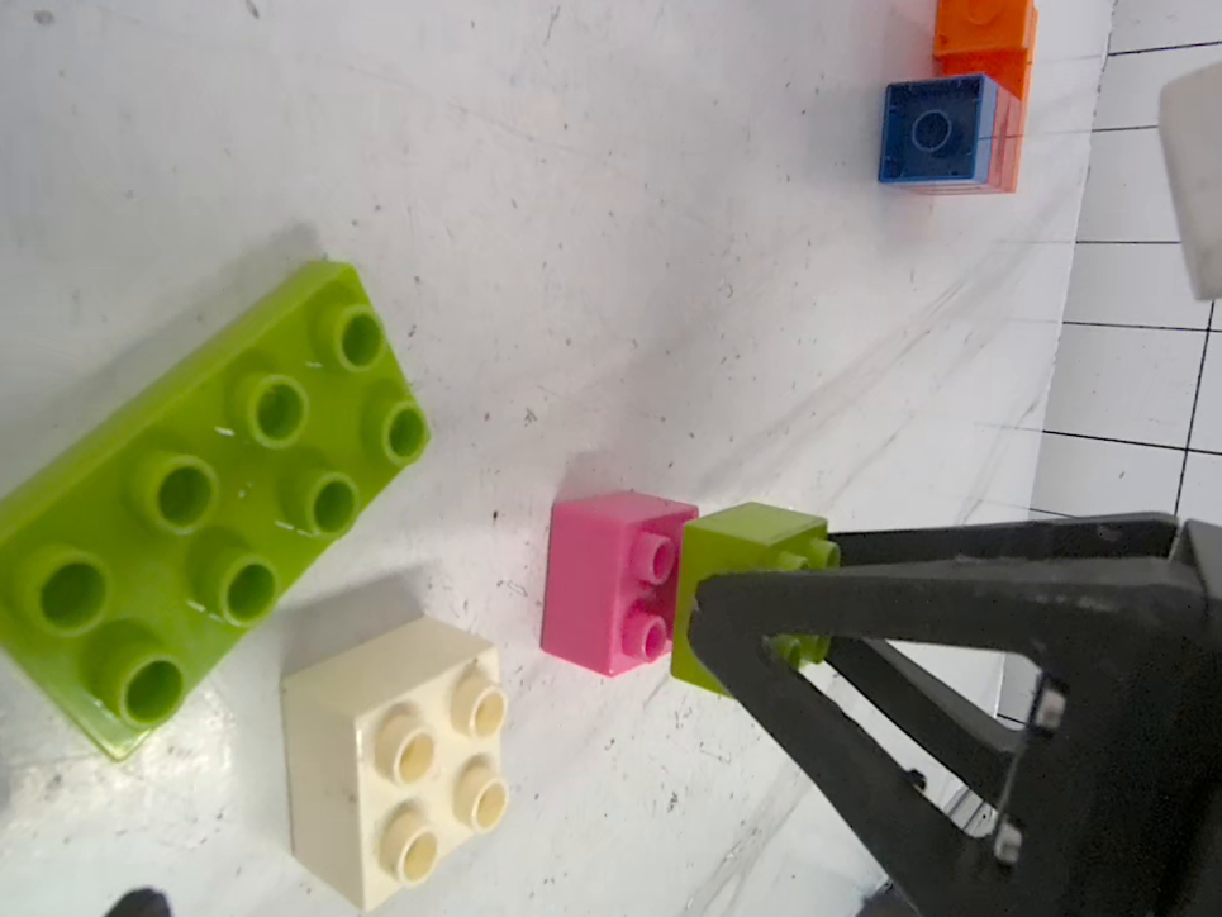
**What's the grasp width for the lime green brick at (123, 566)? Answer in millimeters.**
30 millimeters.

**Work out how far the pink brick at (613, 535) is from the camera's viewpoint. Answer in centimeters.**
17.9 centimeters.

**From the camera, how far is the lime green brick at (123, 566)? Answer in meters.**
0.103 meters.

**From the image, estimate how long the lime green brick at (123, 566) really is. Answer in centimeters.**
6.1 centimeters.

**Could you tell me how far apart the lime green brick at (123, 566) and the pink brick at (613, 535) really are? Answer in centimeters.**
10.1 centimeters.

